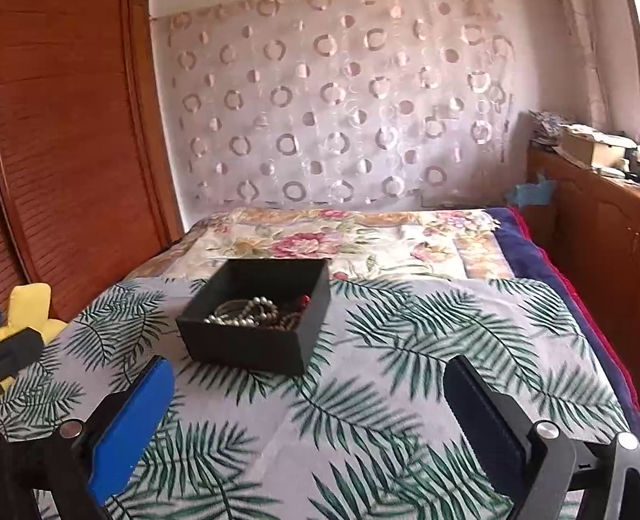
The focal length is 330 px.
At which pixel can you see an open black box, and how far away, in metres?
[252, 341], 0.285 metres

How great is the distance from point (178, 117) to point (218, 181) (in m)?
0.570

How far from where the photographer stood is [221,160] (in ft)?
7.150

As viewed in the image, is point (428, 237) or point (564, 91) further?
point (564, 91)

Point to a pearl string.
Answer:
(247, 311)

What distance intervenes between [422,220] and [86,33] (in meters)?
1.558

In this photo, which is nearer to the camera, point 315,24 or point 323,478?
point 323,478

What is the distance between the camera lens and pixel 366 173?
209.0cm

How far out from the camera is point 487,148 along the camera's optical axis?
1841mm

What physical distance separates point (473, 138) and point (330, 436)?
207.8cm

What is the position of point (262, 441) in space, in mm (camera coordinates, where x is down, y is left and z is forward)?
(144, 45, 232)

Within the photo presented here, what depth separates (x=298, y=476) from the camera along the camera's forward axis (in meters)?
0.202

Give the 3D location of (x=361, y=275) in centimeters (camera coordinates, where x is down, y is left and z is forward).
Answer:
(4.8, -12.6, 101.2)

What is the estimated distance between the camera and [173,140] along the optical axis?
214.0 cm

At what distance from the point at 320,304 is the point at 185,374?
0.520 feet

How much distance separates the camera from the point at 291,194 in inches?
87.58

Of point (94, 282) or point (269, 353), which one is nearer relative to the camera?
point (269, 353)

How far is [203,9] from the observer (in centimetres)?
168.5

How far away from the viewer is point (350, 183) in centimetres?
213.5

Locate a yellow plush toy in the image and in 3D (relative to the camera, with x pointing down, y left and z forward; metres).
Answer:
[26, 306], at (0.093, 0.614, 0.486)
